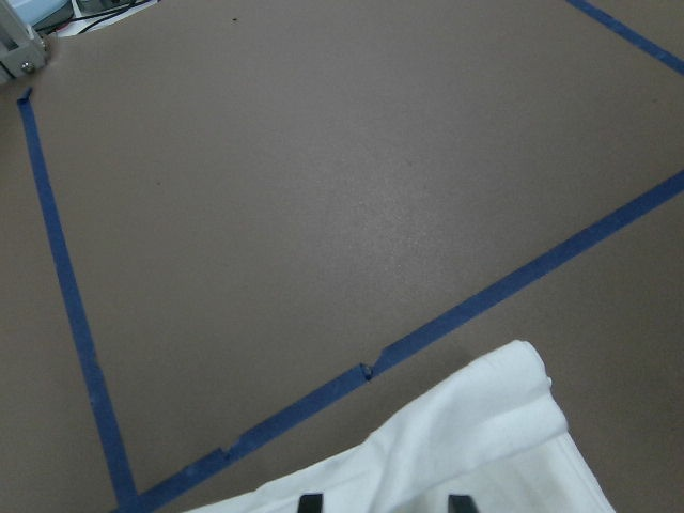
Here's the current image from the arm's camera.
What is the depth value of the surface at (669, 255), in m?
Its depth is about 0.246 meters.
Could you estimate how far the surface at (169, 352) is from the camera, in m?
Close to 0.264 meters.
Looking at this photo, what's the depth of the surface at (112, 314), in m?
Its depth is about 0.283 meters.
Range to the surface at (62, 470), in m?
It's roughly 0.240 meters from the lens.
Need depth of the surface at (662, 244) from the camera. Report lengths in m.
It's roughly 0.249 meters from the lens.
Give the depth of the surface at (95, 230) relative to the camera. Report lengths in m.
The depth is 0.320 meters.
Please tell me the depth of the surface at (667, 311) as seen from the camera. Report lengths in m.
Maybe 0.231 meters.
